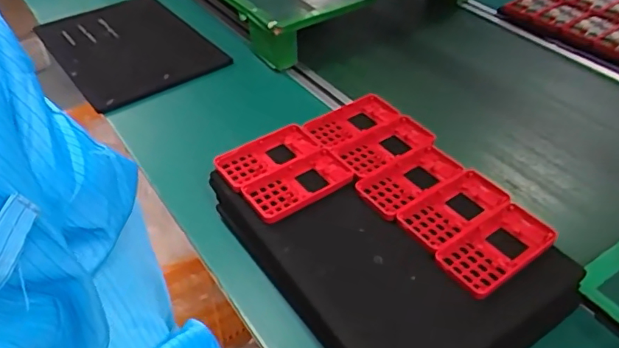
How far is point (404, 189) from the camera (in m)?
0.596
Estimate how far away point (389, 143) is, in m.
0.639
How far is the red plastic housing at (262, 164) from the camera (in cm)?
63.9
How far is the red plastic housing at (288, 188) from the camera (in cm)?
60.1
